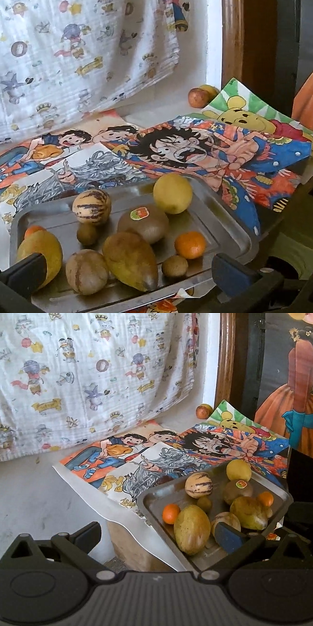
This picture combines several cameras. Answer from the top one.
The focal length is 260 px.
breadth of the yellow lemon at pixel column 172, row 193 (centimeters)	5.6
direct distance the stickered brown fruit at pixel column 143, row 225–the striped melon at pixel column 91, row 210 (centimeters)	7.7
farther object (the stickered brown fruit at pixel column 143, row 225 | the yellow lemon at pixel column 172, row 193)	yellow lemon
